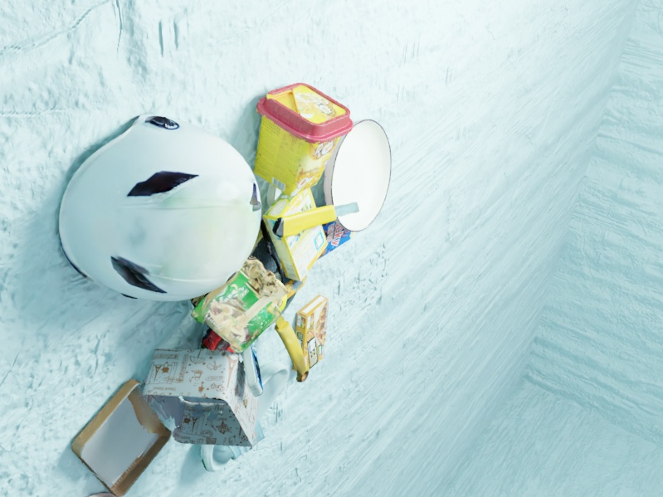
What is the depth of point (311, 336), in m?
1.466
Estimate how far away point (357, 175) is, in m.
1.285
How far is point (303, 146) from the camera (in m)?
1.023
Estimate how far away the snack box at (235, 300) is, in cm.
106.2
